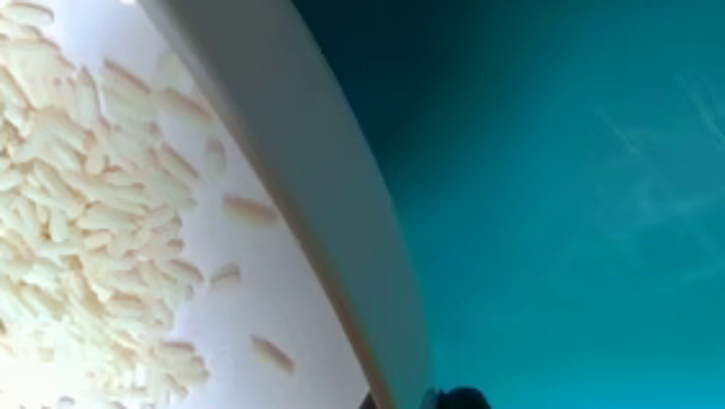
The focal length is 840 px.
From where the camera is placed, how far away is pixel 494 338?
0.554 feet

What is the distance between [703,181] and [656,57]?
23 mm

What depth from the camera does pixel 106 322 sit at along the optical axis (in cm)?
12.3

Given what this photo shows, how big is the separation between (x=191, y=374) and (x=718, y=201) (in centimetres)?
8.3

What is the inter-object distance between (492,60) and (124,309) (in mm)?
65

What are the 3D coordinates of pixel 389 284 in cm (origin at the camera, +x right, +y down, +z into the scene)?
(0.3, 0.7, 7.9)

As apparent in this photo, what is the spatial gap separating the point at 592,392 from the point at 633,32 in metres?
0.082

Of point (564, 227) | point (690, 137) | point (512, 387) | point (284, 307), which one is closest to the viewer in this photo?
point (284, 307)

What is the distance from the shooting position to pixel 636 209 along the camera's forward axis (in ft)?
0.442

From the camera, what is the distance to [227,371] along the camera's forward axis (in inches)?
4.54

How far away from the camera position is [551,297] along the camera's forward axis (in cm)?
15.5

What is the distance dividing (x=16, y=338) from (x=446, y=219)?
73mm

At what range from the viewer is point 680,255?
13.7cm

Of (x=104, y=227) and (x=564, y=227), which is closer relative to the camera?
(x=104, y=227)

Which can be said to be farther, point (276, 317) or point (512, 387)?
point (512, 387)

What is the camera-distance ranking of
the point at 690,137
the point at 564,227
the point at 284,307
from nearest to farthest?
1. the point at 284,307
2. the point at 690,137
3. the point at 564,227

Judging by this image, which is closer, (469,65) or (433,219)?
(469,65)

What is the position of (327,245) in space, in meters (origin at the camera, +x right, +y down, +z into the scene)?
(-0.003, 0.003, 0.069)

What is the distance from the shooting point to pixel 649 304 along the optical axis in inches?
5.78

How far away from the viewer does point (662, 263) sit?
140 millimetres

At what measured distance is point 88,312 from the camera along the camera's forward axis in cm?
12.3

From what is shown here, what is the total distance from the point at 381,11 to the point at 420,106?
0.018 m

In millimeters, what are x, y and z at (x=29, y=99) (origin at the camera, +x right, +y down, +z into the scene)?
(-40, -13, 102)
